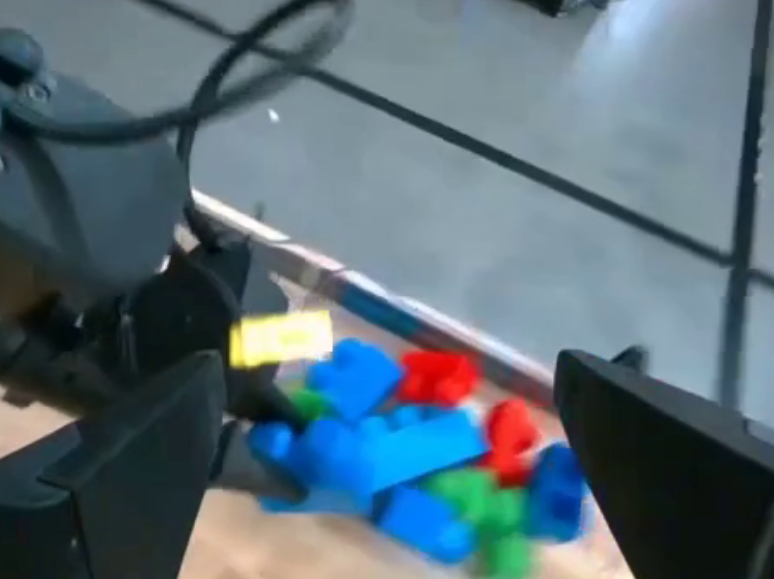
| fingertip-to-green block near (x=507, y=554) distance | 36.3 cm. |
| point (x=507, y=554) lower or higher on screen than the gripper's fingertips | Lower. |
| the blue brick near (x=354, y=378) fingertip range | 33.7 cm. |
